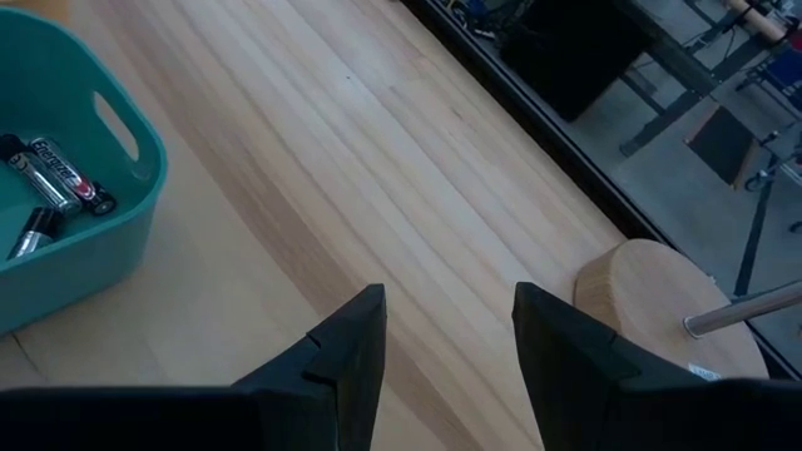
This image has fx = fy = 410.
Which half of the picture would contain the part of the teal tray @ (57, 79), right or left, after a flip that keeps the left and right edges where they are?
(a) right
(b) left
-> (b) left
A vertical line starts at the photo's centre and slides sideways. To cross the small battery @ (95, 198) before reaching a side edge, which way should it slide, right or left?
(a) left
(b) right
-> (a) left
